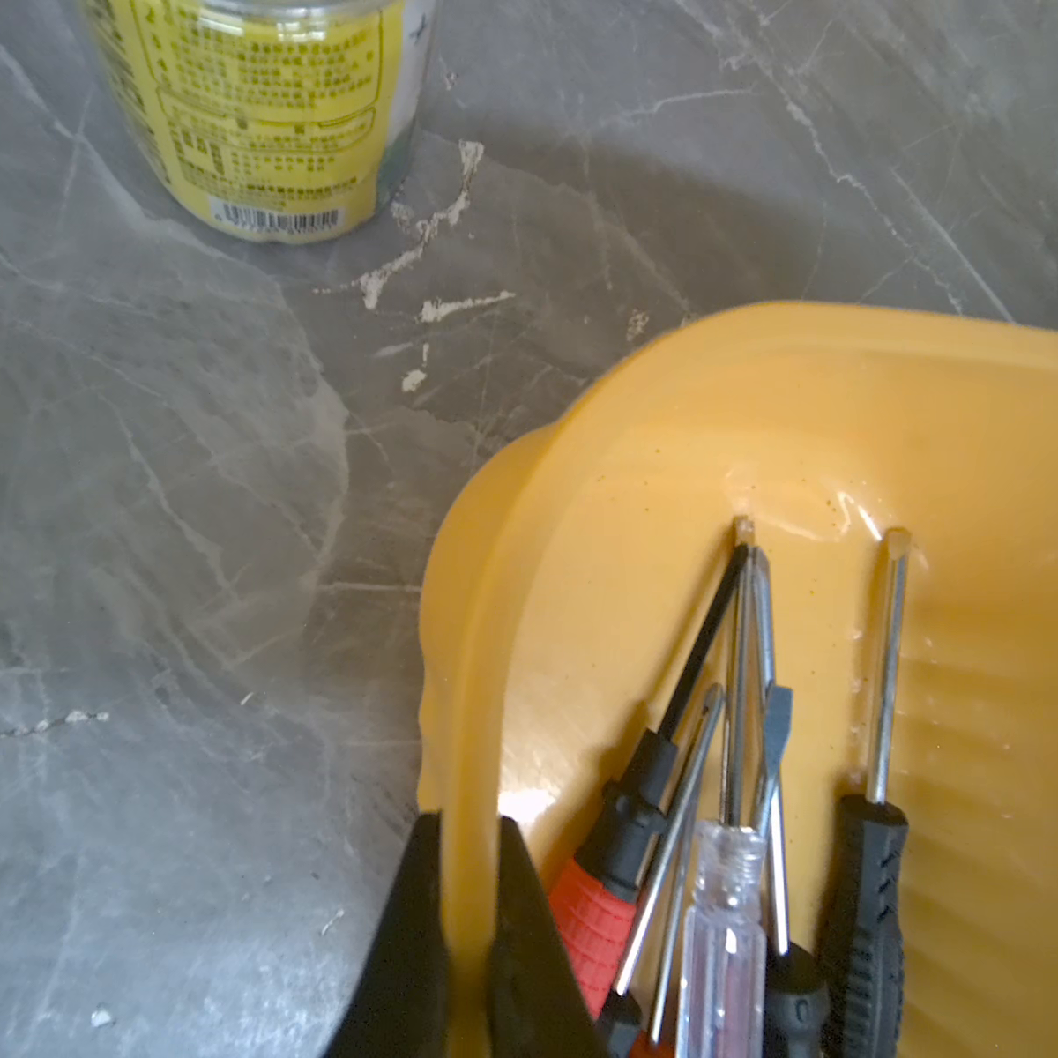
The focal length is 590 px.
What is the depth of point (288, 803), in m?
0.146
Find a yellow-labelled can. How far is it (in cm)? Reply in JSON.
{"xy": [264, 110], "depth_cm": 11.0}
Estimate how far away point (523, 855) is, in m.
0.083
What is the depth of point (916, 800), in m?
0.176
